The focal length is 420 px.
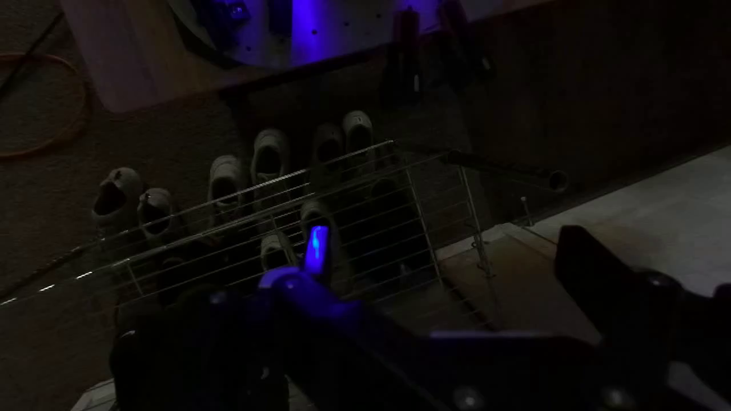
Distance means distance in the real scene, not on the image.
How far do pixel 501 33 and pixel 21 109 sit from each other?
1.059m

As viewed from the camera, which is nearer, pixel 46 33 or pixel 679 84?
pixel 46 33

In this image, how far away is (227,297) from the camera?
105mm

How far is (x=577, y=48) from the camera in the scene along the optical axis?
107.3cm

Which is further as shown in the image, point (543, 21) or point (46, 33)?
point (543, 21)

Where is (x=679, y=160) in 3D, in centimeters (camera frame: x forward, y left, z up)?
(117.3, -87.2, 13.0)

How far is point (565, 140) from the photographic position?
1112mm

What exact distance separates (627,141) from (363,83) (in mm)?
758

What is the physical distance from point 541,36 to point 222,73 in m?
0.979

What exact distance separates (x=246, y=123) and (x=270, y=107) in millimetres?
62

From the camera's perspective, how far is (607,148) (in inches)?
44.86

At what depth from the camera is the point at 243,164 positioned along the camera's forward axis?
89.9 cm

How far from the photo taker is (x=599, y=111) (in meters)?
1.115

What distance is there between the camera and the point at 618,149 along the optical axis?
1.146m

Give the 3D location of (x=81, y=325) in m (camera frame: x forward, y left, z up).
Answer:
(0.933, 0.635, -0.263)

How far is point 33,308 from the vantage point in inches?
35.91

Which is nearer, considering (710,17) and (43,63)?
(43,63)

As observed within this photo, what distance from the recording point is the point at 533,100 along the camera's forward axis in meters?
1.076

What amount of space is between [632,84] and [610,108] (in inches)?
3.30

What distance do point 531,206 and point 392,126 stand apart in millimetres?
451

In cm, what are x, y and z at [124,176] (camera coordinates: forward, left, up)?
(82.0, 47.5, 6.1)
